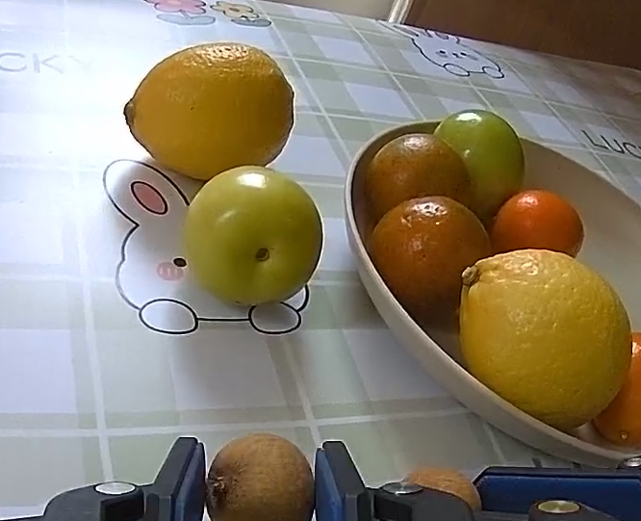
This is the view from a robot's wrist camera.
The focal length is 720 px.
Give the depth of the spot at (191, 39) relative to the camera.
Looks like 385 millimetres.
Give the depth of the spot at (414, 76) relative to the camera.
Looks like 438 millimetres.
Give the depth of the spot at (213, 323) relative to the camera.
Looks like 234 millimetres.
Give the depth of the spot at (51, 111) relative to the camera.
Looks like 293 millimetres.
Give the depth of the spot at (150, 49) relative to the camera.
Looks like 360 millimetres.
